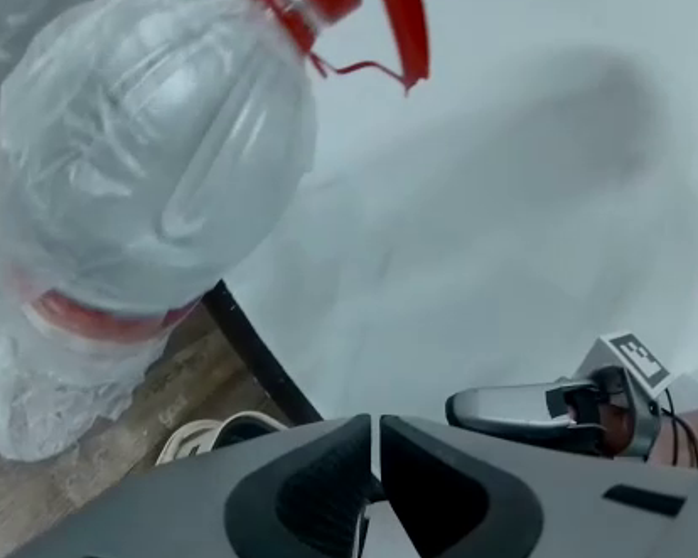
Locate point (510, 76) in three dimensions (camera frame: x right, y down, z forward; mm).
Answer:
(232, -308, 284)

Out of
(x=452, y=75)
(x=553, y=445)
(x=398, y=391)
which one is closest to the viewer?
(x=553, y=445)

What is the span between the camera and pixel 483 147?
32.3 cm

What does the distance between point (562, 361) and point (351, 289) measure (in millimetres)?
397

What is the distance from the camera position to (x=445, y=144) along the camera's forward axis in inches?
13.26

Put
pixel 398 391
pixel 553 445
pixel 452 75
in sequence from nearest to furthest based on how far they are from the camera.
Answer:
pixel 553 445 < pixel 452 75 < pixel 398 391

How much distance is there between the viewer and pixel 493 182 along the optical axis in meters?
0.33

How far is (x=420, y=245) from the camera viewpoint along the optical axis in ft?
1.25

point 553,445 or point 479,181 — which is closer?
point 553,445

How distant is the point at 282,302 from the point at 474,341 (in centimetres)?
34.7

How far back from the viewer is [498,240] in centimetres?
34.5

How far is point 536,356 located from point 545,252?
7.10 inches

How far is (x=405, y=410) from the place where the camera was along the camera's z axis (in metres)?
0.44

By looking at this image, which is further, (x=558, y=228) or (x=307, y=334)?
(x=307, y=334)

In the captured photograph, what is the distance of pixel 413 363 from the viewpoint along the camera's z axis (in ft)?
1.38

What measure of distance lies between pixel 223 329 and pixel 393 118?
1.639 feet

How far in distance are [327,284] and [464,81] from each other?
0.39m

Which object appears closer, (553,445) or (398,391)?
(553,445)

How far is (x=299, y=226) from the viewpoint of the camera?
16.75 inches

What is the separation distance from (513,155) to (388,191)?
0.20m

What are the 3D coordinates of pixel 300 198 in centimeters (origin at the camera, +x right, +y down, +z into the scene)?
(-8.0, -13.5, 41.3)

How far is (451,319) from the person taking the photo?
0.39 m

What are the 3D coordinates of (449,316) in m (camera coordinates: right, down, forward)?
(0.162, 0.059, 0.390)
